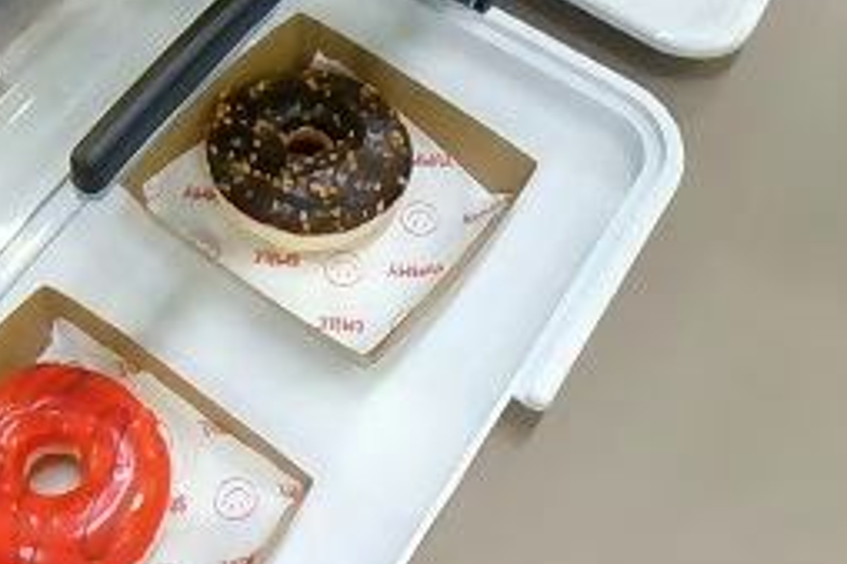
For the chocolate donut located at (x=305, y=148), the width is 9.0 centimetres.
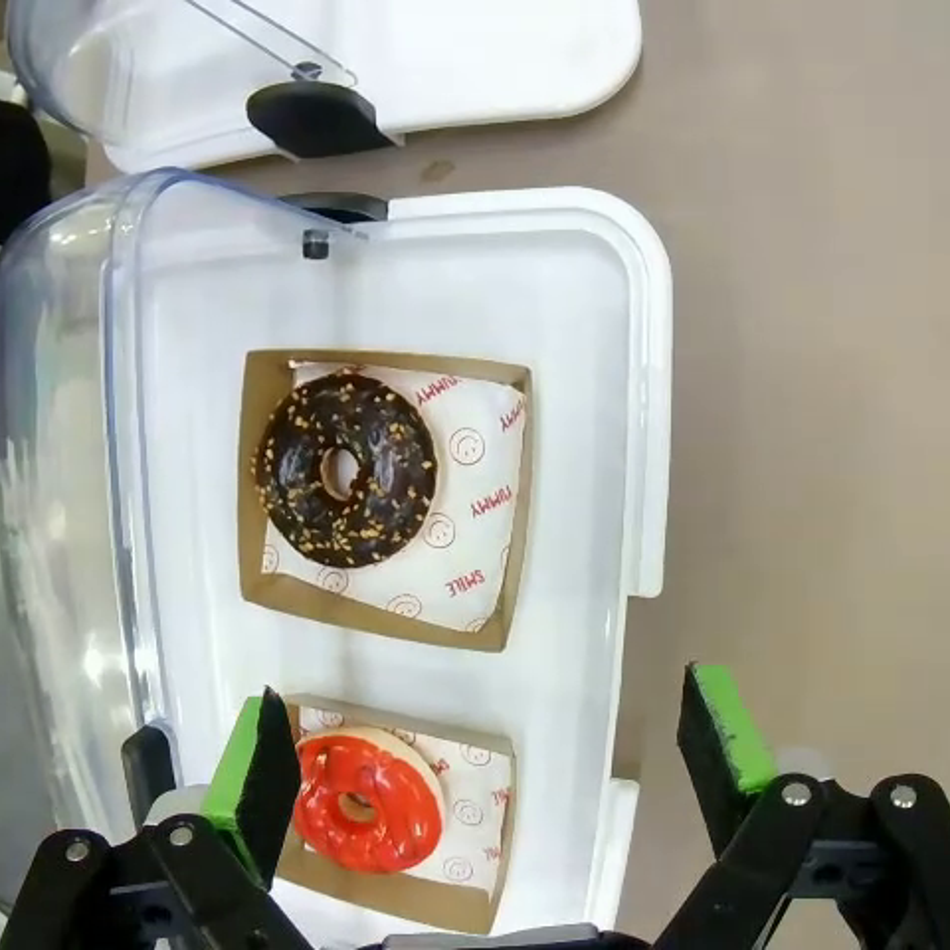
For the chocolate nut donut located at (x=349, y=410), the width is 9.2 centimetres.
